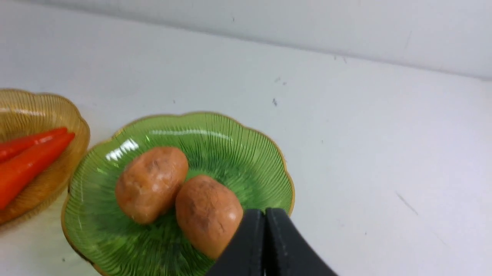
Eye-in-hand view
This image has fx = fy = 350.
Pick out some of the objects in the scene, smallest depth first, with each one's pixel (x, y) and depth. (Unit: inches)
- brown potato: [209, 214], 13.0 in
- brown potato: [149, 186], 14.0 in
- red chili pepper: [15, 173], 15.3 in
- red chili pepper: [8, 150], 16.3 in
- green glass plate: [242, 159], 18.1 in
- amber glass plate: [22, 113], 19.2 in

